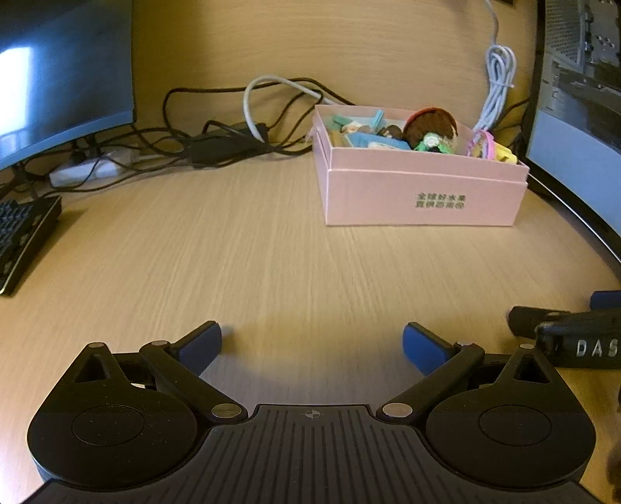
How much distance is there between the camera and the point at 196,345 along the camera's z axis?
110 millimetres

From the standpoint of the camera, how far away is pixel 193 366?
4.19 inches

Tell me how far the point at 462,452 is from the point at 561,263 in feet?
0.878

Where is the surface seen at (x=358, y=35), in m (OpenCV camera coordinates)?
(0.063, -0.305, 0.313)

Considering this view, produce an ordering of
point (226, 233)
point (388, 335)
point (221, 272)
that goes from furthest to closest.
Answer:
point (226, 233) > point (221, 272) > point (388, 335)

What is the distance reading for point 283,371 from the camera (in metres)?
0.140

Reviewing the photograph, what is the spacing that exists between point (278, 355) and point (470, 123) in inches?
17.95

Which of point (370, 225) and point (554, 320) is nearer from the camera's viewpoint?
point (554, 320)

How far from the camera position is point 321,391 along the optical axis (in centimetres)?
13.1

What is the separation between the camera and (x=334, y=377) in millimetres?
137

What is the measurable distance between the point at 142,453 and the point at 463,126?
0.393 meters

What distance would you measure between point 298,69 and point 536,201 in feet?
1.230

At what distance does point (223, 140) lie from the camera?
33.5 centimetres

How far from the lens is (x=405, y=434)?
2.02 inches

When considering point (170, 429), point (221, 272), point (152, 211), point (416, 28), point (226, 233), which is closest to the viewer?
point (170, 429)

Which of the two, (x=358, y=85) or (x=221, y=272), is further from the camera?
(x=358, y=85)

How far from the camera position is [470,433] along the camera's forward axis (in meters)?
0.047

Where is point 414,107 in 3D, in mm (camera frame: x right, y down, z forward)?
(154, -224, 380)

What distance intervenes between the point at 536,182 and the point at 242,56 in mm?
453

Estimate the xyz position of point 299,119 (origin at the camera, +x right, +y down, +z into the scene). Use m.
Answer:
(-0.020, -0.199, 0.392)

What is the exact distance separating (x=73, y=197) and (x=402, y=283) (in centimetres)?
43.3

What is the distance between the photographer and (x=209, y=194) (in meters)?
0.288

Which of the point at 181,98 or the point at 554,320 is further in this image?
the point at 181,98
